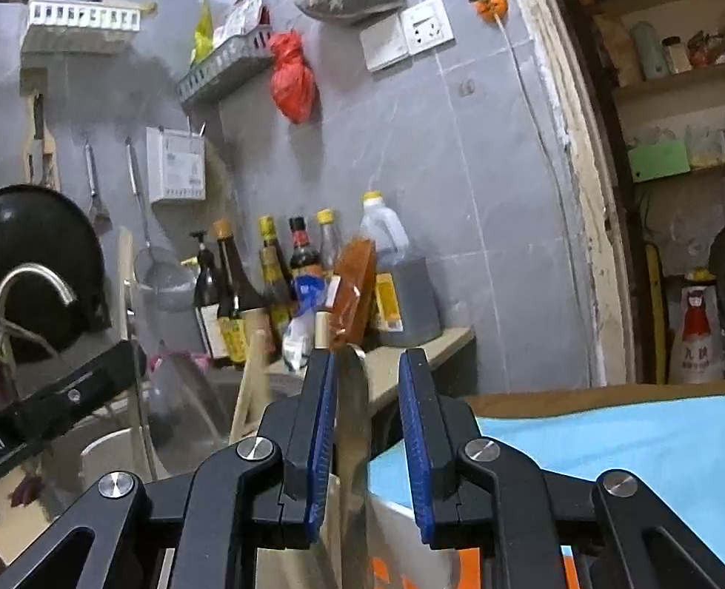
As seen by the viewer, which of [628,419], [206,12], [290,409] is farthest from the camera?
[206,12]

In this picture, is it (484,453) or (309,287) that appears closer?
(484,453)

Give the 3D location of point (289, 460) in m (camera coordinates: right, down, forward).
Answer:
(-0.014, 0.031, 0.081)

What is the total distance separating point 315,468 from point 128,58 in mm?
1059

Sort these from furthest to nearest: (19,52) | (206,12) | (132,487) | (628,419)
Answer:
(206,12) → (19,52) → (628,419) → (132,487)

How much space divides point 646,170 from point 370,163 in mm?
1263

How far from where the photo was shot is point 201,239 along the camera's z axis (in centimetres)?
84.9

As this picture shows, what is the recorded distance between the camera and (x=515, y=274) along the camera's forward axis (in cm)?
68.3

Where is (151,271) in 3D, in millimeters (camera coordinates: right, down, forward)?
(-434, -40, 868)

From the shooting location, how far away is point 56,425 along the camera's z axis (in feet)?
0.415

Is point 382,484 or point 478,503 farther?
point 382,484

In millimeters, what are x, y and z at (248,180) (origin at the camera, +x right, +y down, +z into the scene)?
(-263, -260, 1001)

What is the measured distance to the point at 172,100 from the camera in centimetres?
91.5

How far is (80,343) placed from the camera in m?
0.736

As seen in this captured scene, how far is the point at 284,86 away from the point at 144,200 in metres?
0.378

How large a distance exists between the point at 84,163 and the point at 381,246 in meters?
0.611

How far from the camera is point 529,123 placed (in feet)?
2.002

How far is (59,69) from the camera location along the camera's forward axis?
0.697 meters

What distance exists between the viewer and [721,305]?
1.213 m

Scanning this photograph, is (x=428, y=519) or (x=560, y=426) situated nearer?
(x=428, y=519)

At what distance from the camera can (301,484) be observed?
0.078 meters

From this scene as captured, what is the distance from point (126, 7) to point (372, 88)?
0.543m

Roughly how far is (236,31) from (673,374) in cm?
171.9
